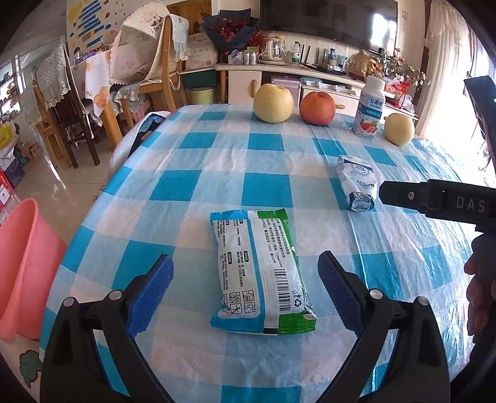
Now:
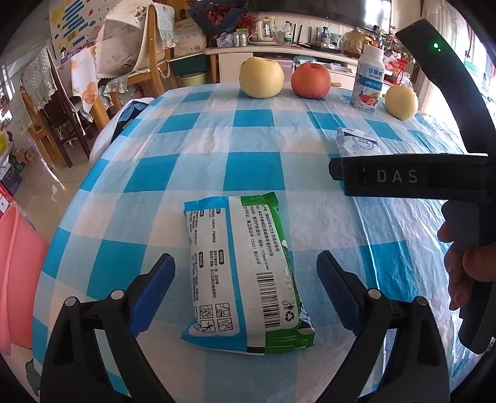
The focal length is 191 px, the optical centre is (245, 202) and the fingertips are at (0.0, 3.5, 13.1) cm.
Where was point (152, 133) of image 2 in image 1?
[173, 147]
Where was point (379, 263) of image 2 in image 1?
[368, 269]
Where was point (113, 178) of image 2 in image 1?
[137, 186]
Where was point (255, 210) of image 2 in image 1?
[270, 222]
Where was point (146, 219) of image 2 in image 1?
[172, 224]
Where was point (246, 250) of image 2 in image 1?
[265, 252]
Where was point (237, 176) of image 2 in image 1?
[253, 193]
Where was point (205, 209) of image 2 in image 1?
[230, 219]
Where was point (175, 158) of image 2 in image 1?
[198, 174]
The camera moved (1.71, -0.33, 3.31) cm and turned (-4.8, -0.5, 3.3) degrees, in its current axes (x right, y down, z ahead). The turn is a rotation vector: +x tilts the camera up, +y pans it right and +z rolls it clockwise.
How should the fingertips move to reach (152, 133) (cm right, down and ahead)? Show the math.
Match in image 1: (173, 147)
Lens distortion: too large to triangulate
Depth ≈ 24.7 cm
Right of the camera ≈ -13.9 cm
Down from the camera ≈ -10.4 cm
From the fingertips = (right, down, depth) - fingertips = (-13.9, -10.4, 24.7) - (0.0, 3.5, 13.1) = (-13.9, -13.9, 11.6) cm
Between the fingers? no
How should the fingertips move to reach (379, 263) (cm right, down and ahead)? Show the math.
Match in image 1: (368, 269)
Lens distortion: large, but it mostly cancels out here
With the camera's turn undone = (368, 269) rotated by (4.8, 0.5, -3.3) degrees = (371, 245)
Disparity in y = 245 - 263 = -18 px
Pixels from centre = 245 - 202 = 43 px
Depth = (focal length · move down - pixels from centre · move ahead) / disparity = (191 · (-0.33) - 43 · 3.31) / (-18) = (-63.03 - 142.33) / (-18) = -205.36 / (-18) = 11.4 cm
Right of the camera ≈ 10.4 cm
Down from the camera ≈ 4.7 cm
From the fingertips = (right, down, depth) - fingertips = (10.4, 4.7, 11.4) - (0.0, 3.5, 13.1) = (10.4, 1.2, -1.7) cm
Between the fingers? no
